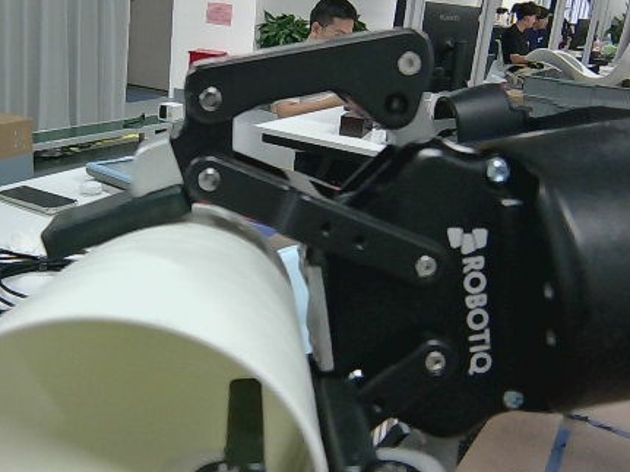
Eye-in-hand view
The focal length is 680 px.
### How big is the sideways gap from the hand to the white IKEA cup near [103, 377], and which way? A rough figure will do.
left 50mm

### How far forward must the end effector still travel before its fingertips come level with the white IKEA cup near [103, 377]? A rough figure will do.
12mm

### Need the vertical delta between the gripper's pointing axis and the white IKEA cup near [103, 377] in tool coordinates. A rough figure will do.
up 5mm

